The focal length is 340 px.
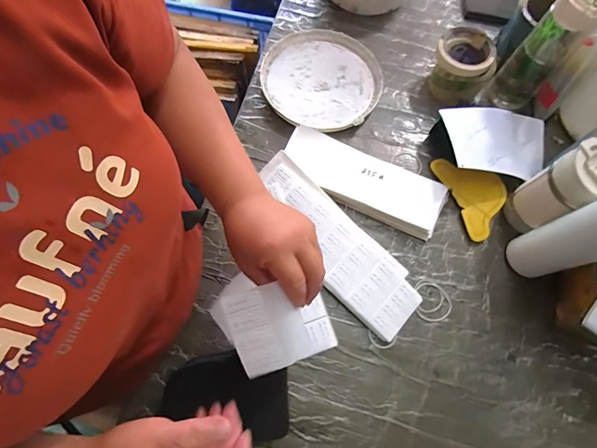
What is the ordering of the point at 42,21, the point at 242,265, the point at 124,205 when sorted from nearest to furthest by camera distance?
the point at 42,21 < the point at 124,205 < the point at 242,265

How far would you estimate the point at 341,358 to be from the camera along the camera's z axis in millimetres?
477

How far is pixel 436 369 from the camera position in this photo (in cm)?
47.4

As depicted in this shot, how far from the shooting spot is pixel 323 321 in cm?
48.5

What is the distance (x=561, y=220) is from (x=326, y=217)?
30.5 centimetres

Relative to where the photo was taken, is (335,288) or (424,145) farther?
(424,145)

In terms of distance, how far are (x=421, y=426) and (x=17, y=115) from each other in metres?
0.524

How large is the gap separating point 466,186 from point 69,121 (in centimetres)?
54.1

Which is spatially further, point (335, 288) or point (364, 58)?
point (364, 58)

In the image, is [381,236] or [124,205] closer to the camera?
[124,205]

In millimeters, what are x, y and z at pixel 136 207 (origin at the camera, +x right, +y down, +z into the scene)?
(-114, -12, 241)

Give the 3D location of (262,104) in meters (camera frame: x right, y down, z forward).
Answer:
(-0.064, -0.212, 0.606)

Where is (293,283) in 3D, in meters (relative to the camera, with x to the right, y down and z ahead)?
(-0.004, 0.054, 0.313)

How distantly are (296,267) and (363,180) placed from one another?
0.280 metres

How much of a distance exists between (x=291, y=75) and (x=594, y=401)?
0.676 meters

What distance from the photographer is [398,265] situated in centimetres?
51.1

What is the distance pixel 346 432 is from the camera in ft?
1.458

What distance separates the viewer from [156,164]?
0.262 meters

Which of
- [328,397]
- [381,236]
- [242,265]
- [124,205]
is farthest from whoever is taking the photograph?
[381,236]

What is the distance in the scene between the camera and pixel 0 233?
7.23 inches

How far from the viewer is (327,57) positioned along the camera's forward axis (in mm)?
637

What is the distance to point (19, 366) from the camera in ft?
0.657

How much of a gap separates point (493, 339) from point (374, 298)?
0.599 ft
